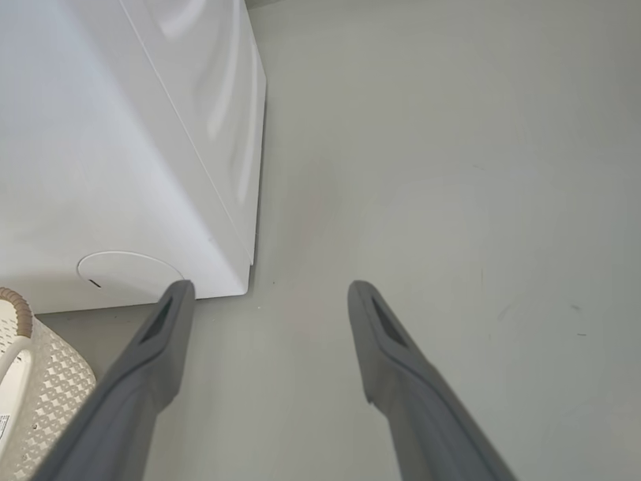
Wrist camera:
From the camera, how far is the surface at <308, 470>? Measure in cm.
33.2 cm
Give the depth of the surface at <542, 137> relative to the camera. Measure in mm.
479 mm
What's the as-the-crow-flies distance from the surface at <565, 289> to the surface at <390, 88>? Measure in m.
0.348 m
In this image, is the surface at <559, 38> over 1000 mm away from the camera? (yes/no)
no
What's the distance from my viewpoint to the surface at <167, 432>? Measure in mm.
363 mm
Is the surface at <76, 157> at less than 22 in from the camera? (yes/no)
yes
